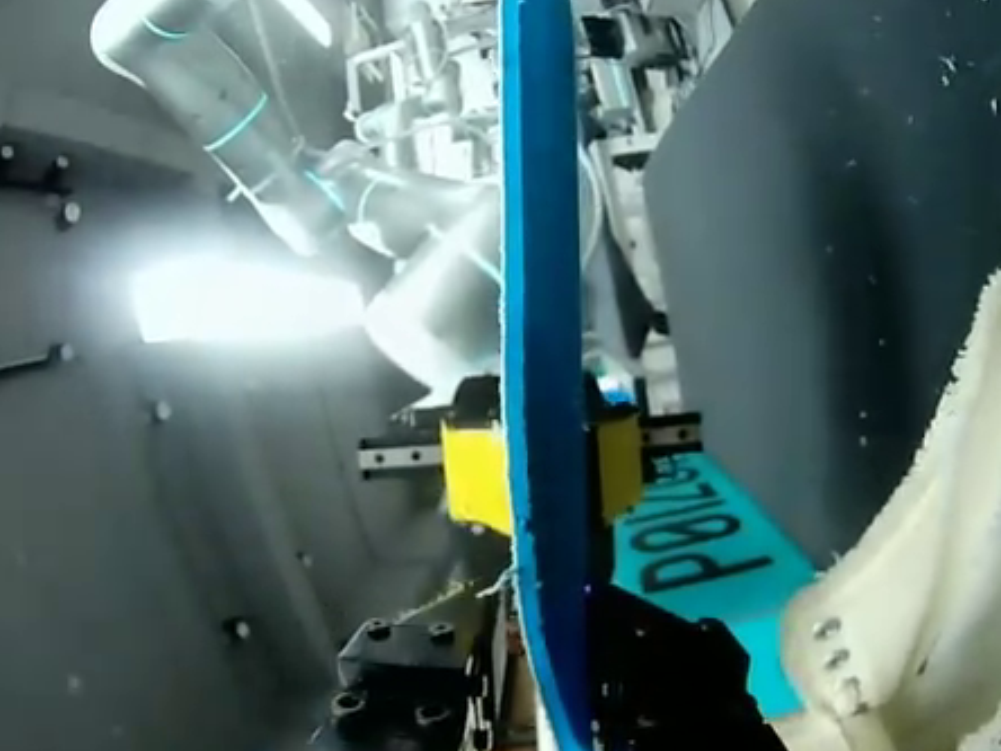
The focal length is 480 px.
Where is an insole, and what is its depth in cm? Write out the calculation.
Pixel: (539, 312)
Opposite edges: (504, 425), (585, 422)
Size in the image = sqrt((585 - 504)^2 + (425 - 422)^2) = 81 px
Actual size: about 1.2 cm
Depth = focal length * actual size / size in the image = 480 * 1.2 / 81 = 7.1 cm
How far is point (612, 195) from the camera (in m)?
1.13
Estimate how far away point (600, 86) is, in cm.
251.3
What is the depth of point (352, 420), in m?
4.81
